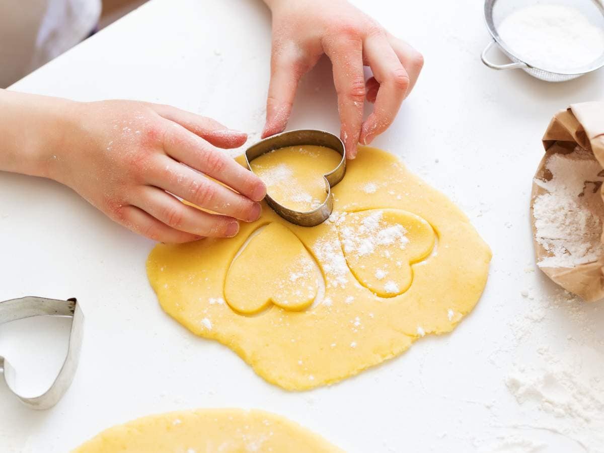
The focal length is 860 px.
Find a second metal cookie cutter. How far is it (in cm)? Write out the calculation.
Position in the image: (328, 177)
Opposite edges: (291, 130), (319, 223)
Size in pixels = √((319 - 291)² + (223 - 130)²) = 97 px
Real size ≈ 6.6 cm
Distance = focal length × real size / size in pixels = 860 × 6.6 / 97 = 58.5 cm
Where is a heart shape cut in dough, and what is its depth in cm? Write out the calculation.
Position in the image: (384, 247)
Opposite edges: (338, 234), (423, 258)
Size in pixels = √((423 - 338)² + (258 - 234)²) = 88 px
Real size ≈ 5.8 cm
Distance = focal length × real size / size in pixels = 860 × 5.8 / 88 = 56.7 cm
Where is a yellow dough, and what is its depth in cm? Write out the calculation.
Position in the image: (362, 277)
Opposite edges: (168, 313), (487, 245)
Size in pixels = √((487 - 168)² + (313 - 245)²) = 326 px
Real size ≈ 21.1 cm
Distance = focal length × real size / size in pixels = 860 × 21.1 / 326 = 55.7 cm
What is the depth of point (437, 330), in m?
0.55
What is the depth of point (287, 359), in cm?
53.9
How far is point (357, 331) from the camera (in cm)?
54.2
